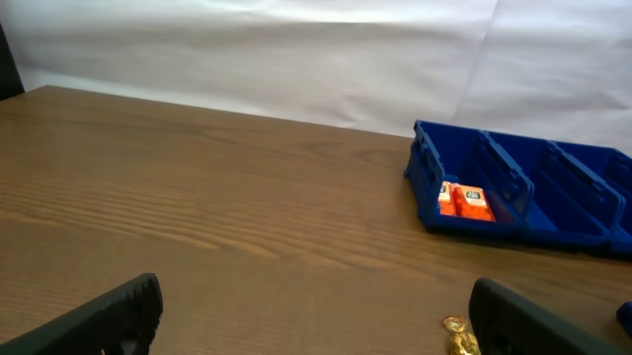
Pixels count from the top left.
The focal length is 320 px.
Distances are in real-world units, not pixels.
> Measure point 116,284 to point 581,86, straight line.
69.2 centimetres
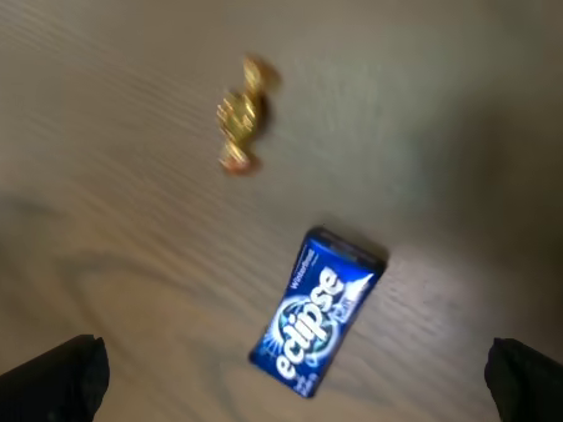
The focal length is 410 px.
> Measure point 288,58 to point 436,151, straight line.
8.2 centimetres
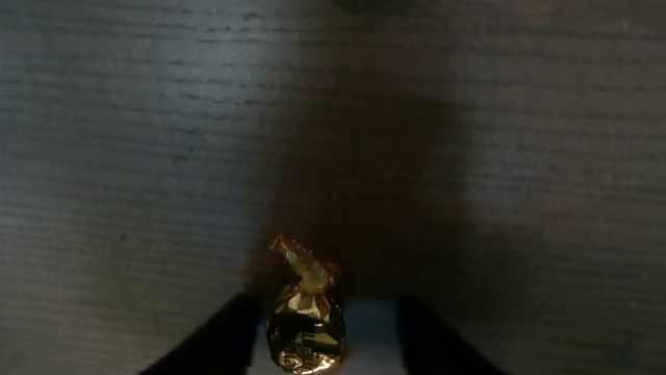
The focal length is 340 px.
> Measure point 139,275 to point 584,56, straight line.
12.3 centimetres
